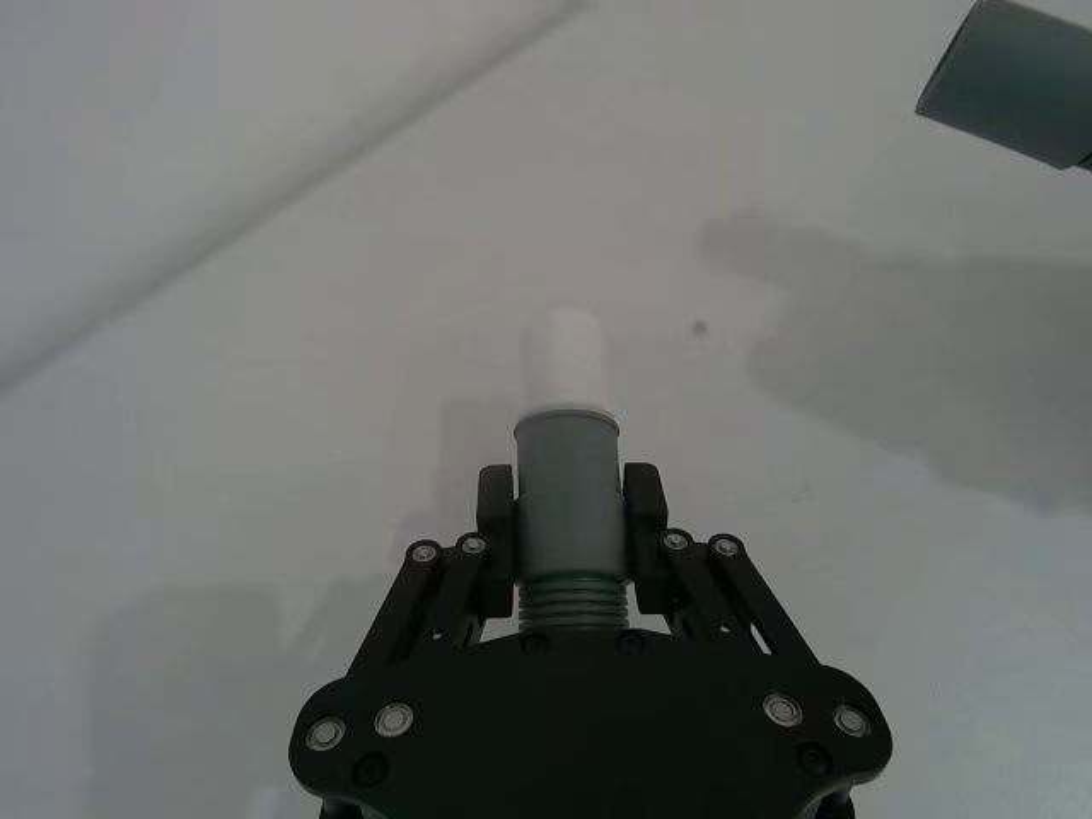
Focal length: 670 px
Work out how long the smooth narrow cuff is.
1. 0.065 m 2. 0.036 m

2. 0.036 m

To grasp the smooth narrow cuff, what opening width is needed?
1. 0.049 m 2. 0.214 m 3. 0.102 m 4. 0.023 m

4. 0.023 m

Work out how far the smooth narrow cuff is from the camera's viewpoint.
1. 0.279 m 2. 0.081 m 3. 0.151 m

3. 0.151 m

